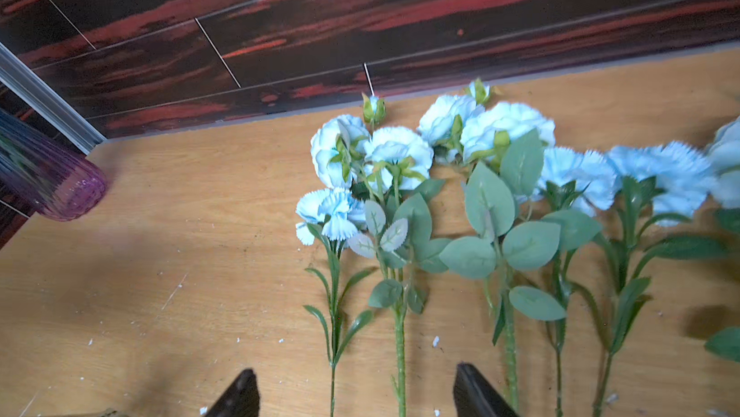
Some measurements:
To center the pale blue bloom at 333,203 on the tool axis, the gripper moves 0.7in left and 1.4in down.
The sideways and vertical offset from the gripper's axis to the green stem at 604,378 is 6.4in right and 3.5in down.
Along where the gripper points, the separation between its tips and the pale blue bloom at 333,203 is 7.8in.
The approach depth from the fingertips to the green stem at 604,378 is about 2.7in.
